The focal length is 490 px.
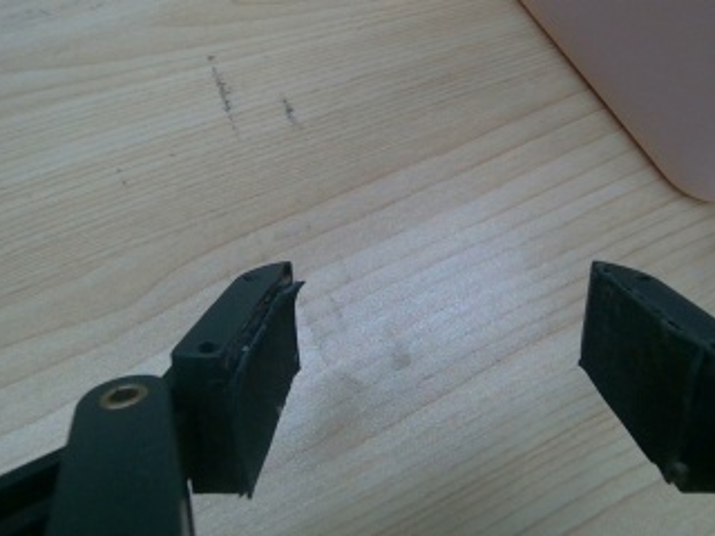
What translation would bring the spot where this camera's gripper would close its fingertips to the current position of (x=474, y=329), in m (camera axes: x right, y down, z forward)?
(0.019, 0.012, 0.038)

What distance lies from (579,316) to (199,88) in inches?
6.33

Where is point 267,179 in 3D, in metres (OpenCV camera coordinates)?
(-0.032, -0.031, 0.174)

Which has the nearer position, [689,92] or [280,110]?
[689,92]

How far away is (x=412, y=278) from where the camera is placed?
158 mm

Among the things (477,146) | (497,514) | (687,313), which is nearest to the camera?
(687,313)

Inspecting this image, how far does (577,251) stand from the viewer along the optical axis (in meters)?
0.158

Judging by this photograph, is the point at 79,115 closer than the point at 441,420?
No

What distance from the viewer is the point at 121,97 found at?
19.0 cm

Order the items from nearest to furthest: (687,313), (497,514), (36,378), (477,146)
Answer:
(687,313) → (497,514) → (36,378) → (477,146)

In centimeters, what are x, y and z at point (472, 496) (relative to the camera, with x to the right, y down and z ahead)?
(3.2, 6.4, 13.3)

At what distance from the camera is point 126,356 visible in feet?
0.505

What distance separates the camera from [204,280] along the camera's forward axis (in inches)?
6.36

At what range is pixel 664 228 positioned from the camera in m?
0.159

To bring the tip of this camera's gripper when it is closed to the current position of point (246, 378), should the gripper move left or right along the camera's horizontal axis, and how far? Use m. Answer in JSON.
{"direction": "left", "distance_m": 0.034}

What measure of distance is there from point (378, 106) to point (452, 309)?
0.273 feet

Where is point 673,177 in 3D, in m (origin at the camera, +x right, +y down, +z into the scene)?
(0.110, -0.032, 0.161)

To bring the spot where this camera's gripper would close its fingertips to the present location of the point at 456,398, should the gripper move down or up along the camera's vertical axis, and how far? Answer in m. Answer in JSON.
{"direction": "down", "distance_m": 0.031}

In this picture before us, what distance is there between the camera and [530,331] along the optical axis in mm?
149

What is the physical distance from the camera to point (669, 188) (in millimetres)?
164

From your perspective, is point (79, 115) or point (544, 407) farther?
point (79, 115)

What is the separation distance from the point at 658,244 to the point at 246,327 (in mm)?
144

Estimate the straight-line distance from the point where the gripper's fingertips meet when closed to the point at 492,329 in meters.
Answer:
0.046

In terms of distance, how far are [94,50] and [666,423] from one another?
0.228 m

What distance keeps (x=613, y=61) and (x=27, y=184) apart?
210 mm

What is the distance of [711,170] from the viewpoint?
148mm

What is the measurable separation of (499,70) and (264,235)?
0.365 feet
